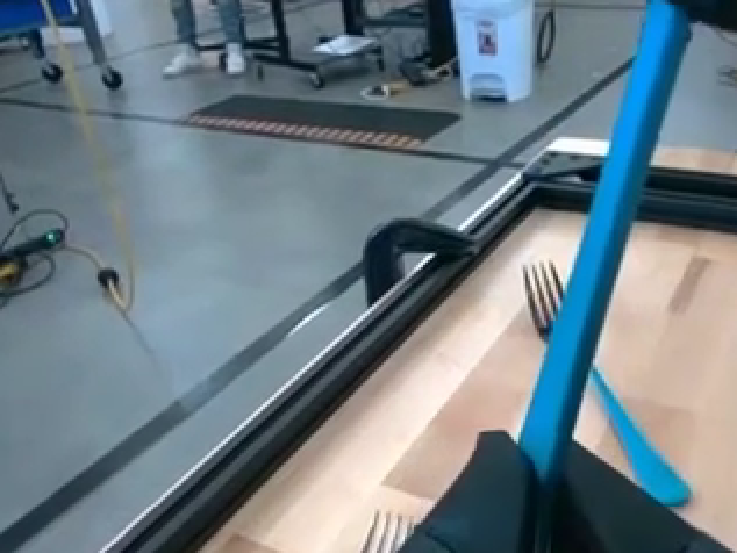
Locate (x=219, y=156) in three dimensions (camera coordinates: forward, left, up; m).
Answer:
(3.543, 0.651, 0.528)

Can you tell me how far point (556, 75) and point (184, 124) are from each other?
200.7 centimetres

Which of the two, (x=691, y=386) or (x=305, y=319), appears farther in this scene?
(x=305, y=319)

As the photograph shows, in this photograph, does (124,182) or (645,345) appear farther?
(124,182)

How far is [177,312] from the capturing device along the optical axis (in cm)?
233.7

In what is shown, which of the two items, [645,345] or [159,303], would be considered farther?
[159,303]

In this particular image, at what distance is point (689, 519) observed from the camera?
310 mm

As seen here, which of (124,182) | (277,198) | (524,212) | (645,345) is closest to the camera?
(645,345)

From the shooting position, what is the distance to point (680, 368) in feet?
1.34

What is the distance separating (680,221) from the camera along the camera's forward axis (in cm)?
56.7

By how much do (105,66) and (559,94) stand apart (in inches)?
105.41

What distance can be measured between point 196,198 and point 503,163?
1246 millimetres

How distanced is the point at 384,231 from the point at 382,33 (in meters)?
4.64

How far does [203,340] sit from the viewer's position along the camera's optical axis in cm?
217.1

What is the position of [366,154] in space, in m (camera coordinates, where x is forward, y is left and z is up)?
(3.391, -0.002, 0.530)

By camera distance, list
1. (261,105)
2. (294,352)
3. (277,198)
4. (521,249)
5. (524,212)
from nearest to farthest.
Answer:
(521,249)
(524,212)
(294,352)
(277,198)
(261,105)

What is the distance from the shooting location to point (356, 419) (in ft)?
1.33

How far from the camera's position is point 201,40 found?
16.897 feet

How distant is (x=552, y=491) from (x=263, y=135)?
3.77m

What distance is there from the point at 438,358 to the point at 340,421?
0.07 m

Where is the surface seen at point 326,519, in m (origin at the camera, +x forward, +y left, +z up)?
(0.342, 0.019, -0.111)

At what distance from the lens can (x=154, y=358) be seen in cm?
211.2

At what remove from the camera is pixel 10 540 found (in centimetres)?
157.3
